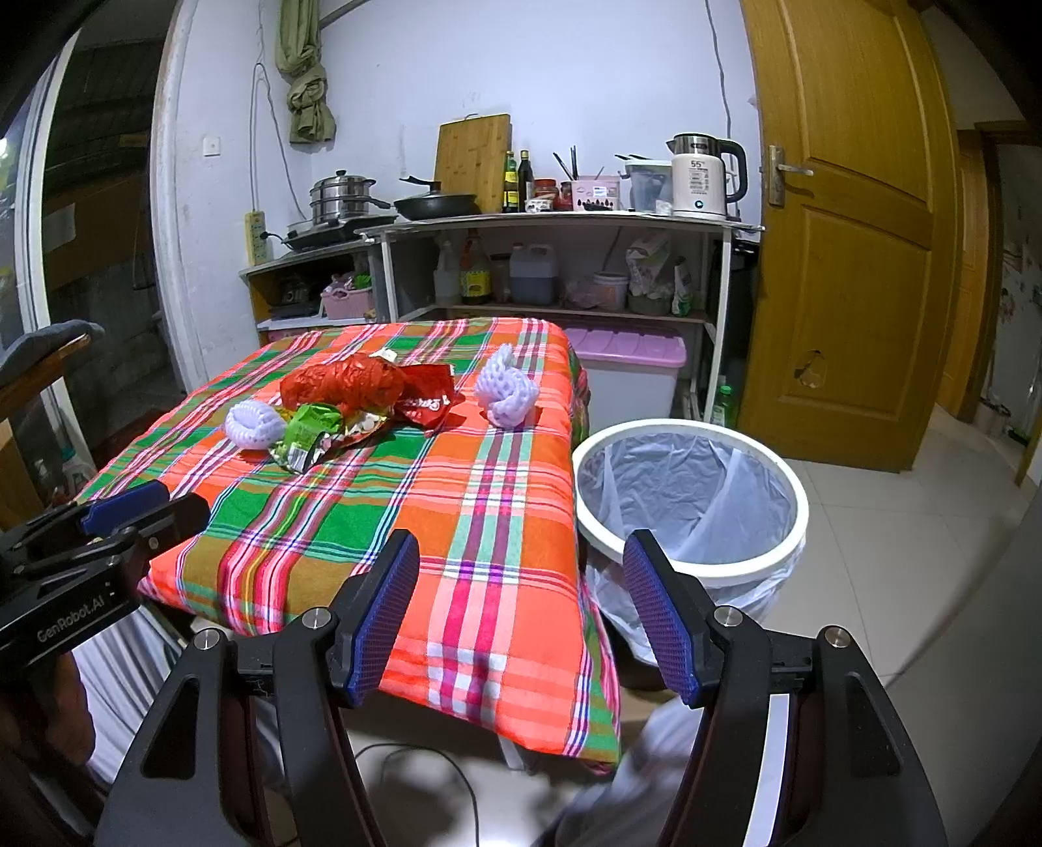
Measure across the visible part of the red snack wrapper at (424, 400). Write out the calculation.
Actual size ~ 5.9 cm
Edges: (423, 364), (426, 429)
Size in the image = sqrt((426 - 423)**2 + (429 - 364)**2) = 65 px
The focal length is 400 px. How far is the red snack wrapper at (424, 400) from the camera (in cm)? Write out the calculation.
Depth = focal length * actual size / size in the image = 400 * 5.9 / 65 = 36.3 cm
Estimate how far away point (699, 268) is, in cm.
121.2
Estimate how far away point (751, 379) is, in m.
1.073
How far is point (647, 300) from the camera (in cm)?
122.7
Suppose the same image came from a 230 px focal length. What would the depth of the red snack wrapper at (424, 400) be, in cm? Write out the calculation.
Depth = focal length * actual size / size in the image = 230 * 5.9 / 65 = 20.9 cm
